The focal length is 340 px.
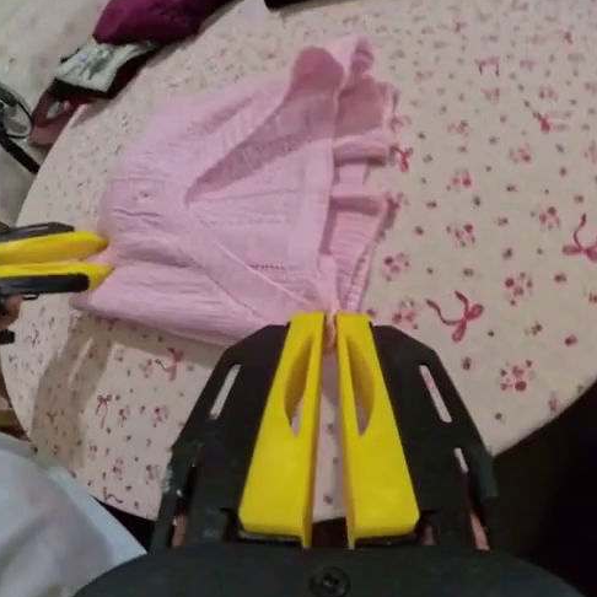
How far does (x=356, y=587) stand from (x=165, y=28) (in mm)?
938

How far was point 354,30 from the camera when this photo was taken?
38.3 centimetres

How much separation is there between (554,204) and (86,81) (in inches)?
38.75

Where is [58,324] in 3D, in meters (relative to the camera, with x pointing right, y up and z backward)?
(-0.347, -0.033, -0.430)

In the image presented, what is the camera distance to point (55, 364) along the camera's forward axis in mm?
402

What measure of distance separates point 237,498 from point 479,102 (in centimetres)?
33.7

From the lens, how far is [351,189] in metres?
0.254

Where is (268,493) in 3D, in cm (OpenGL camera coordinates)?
(-0.7, -3.9, -6.2)

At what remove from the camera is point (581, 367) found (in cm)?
15.5

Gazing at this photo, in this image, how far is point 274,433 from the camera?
0.245 feet

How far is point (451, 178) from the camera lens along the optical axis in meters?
0.239

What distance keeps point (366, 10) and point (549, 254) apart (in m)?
0.449

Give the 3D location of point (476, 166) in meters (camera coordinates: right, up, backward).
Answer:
(0.135, 0.104, -0.233)

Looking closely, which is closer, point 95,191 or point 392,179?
point 392,179

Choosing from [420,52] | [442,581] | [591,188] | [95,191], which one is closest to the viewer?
[442,581]

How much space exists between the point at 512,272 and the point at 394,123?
176mm

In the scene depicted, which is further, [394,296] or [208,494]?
[394,296]

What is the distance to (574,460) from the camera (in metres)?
0.146

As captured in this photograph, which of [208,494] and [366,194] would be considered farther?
[366,194]

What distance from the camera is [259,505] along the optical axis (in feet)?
0.196

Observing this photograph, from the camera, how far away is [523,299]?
0.609ft

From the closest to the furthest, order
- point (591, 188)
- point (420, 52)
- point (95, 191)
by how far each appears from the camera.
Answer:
point (591, 188) → point (420, 52) → point (95, 191)

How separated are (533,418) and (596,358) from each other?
2.12 inches
